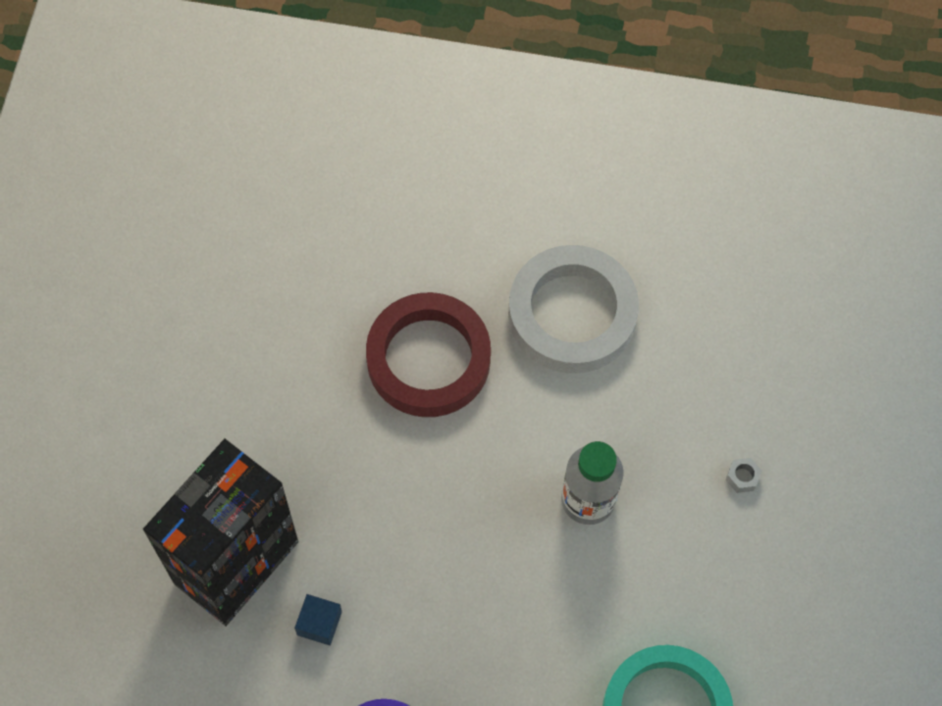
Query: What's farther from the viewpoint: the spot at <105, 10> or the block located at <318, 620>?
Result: the spot at <105, 10>
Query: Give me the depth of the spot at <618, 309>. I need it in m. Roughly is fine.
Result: approx. 1.5 m
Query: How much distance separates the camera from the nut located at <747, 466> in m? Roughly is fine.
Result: approx. 1.4 m
